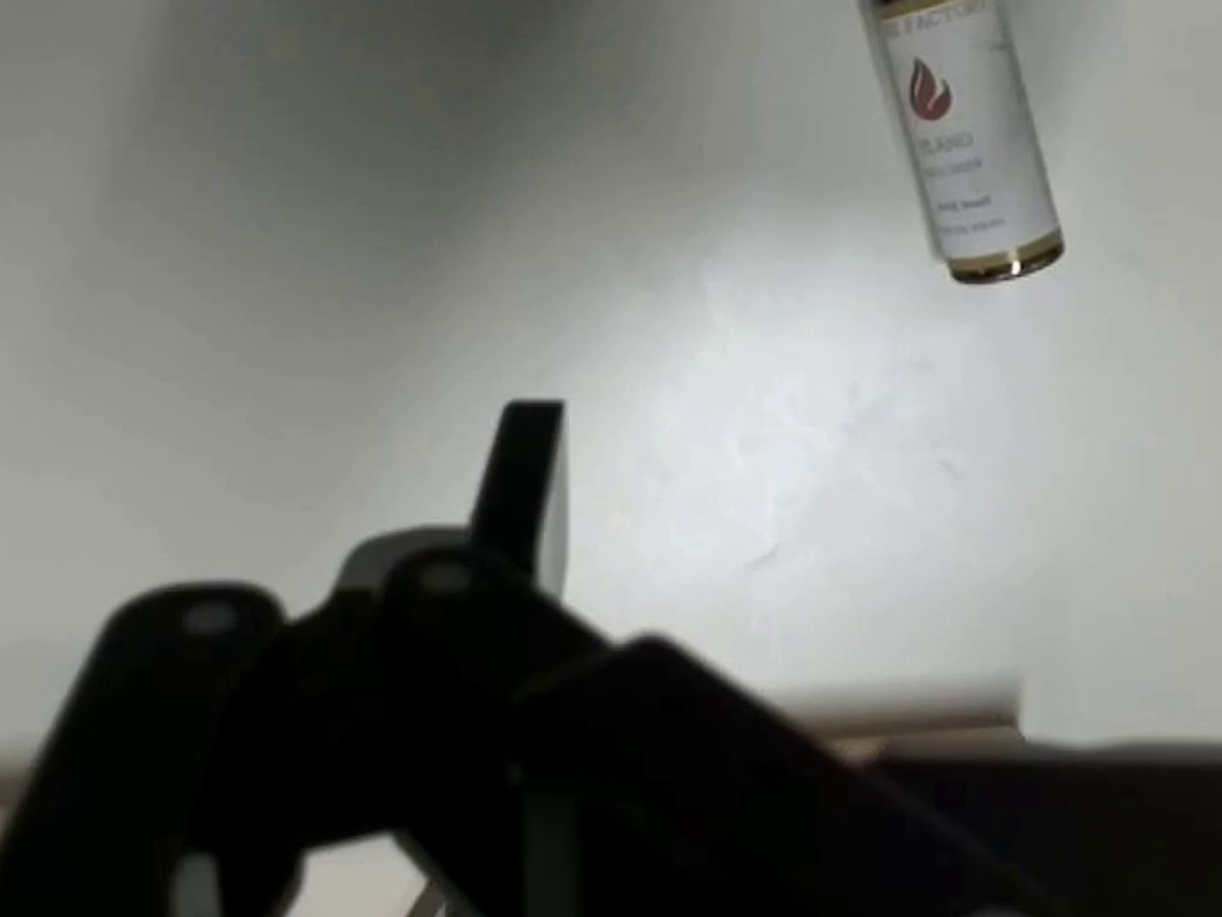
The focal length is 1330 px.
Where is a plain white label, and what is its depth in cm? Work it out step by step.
Location: (984, 178)
Endpoints: (937, 6), (1003, 254)
Span in pixels = √((1003 - 937)² + (254 - 6)²) = 257 px
Physical span ≈ 5.0 cm
Distance = focal length × physical span / span in pixels = 1330 × 5.0 / 257 = 25.9 cm
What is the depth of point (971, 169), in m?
0.26
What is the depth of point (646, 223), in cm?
28.2
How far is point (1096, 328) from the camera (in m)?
0.29
